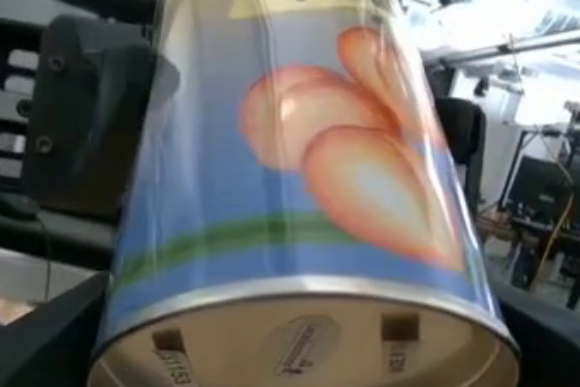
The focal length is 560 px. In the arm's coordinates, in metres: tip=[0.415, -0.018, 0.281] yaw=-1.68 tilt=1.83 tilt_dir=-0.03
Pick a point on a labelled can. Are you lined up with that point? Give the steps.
Labelled can: at (305, 341)
Going straight down, the gripper lands at: (294, 294)
Offset right in the image ~ 0.000 m
Offset up in the image ~ -0.026 m
Image right, in the arm's axes = (cos(yaw), sin(yaw)) = (cos(-1.68), sin(-1.68)) = (-0.109, -0.994)
Image up, in the arm's axes = (-sin(yaw), cos(yaw)) = (0.994, -0.109)
Move = offset right * image right + offset up * image up = 0.000 * (-0.109, -0.994) + (-0.026) * (0.994, -0.109) = (-0.026, 0.003) m
Goal = tip + move = (0.415, -0.018) + (-0.026, 0.003) = (0.389, -0.015) m
Distance to move = sqrt((-0.026)**2 + 0.003**2) = 0.026 m
Lined up (within 0.02 m)? 0.026 >= 0.02, so no
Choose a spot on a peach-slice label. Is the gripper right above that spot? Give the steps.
Peach-slice label: at (366, 172)
Going straight down, the gripper lands at: (294, 294)
Offset right in the image ~ 0.002 m
Offset up in the image ~ -0.023 m (as if seen from straight overhead; perspective puts the point's pixel above the landing spot)
Image right, in the arm's axes = (cos(yaw), sin(yaw)) = (cos(-1.68), sin(-1.68)) = (-0.109, -0.994)
Image up, in the arm's axes = (-sin(yaw), cos(yaw)) = (0.994, -0.109)
Move = offset right * image right + offset up * image up = 0.002 * (-0.109, -0.994) + (-0.023) * (0.994, -0.109) = (-0.023, 0.001) m
Goal = tip + move = (0.415, -0.018) + (-0.023, 0.001) = (0.392, -0.017) m
Distance to move = sqrt((-0.023)**2 + 0.001**2) = 0.023 m
Lined up (within 0.02 m)? 0.023 >= 0.02, so no
